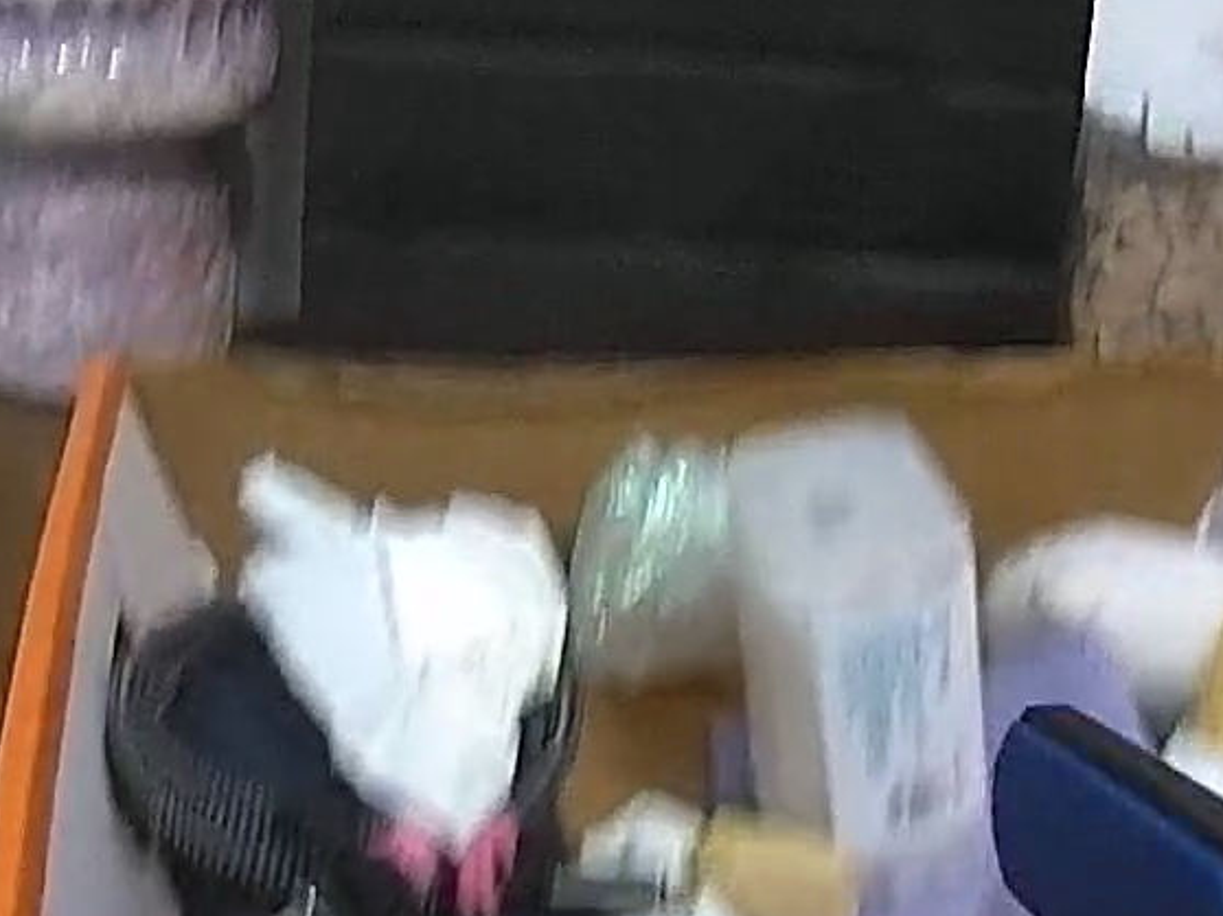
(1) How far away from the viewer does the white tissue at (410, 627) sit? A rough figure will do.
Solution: That's 28 centimetres.
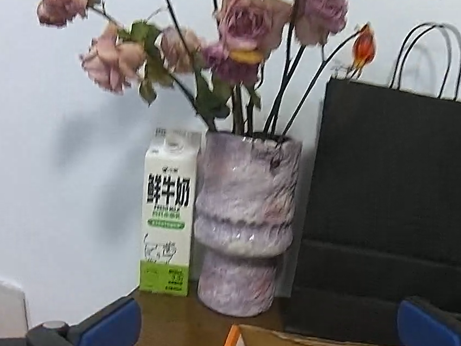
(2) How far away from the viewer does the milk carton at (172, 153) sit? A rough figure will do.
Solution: That's 53 centimetres.
